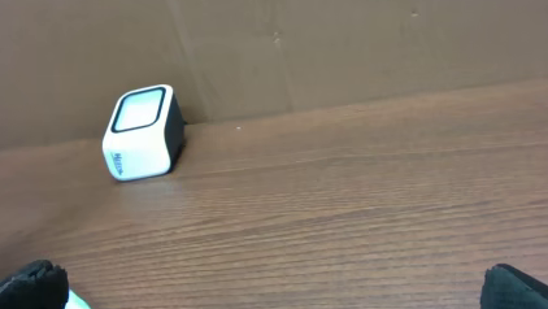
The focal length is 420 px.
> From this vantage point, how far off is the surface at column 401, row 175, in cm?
44.1 centimeters
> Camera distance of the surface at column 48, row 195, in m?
0.606 meters
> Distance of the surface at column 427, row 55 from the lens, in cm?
57.4 centimeters
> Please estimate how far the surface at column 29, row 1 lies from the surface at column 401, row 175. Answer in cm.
64.0 centimeters
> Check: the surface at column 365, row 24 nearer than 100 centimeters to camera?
yes
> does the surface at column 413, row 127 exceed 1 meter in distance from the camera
no
